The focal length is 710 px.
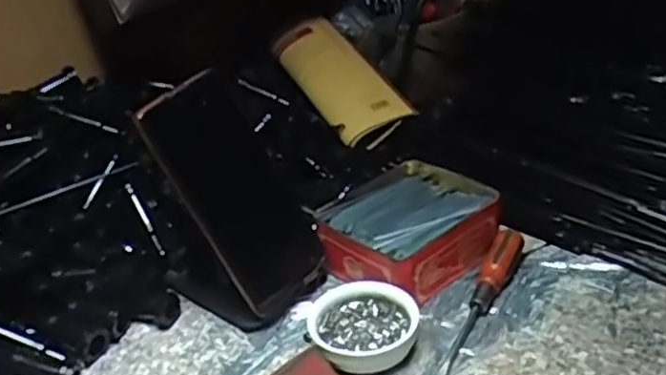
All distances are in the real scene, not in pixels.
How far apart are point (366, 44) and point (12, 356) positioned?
521 mm

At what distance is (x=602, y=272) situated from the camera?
20.95 inches

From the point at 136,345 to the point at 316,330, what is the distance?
136 millimetres

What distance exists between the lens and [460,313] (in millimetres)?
506

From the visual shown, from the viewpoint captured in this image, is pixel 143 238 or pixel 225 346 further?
pixel 143 238

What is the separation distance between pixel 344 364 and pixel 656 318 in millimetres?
216

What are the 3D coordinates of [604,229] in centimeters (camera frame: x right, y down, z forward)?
(21.4, 3.3, 55.8)

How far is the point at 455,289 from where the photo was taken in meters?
0.531

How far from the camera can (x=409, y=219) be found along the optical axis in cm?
55.1

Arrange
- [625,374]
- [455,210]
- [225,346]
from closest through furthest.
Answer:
1. [625,374]
2. [225,346]
3. [455,210]

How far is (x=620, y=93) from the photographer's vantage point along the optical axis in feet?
2.066

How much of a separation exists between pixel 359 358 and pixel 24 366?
22.3cm

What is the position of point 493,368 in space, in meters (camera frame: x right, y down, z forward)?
(0.104, 0.117, 0.456)

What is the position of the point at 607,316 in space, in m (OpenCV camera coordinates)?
(0.190, 0.089, 0.490)

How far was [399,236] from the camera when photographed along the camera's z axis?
534 mm

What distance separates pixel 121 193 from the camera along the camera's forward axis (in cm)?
57.9

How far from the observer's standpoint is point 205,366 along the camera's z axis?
48.7 cm

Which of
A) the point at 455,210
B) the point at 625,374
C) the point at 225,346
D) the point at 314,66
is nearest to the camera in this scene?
the point at 625,374

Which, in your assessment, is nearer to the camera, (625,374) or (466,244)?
(625,374)

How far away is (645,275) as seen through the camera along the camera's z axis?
520 mm

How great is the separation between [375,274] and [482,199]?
0.114 m

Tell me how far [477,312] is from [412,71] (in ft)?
1.308

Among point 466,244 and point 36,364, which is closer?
point 36,364
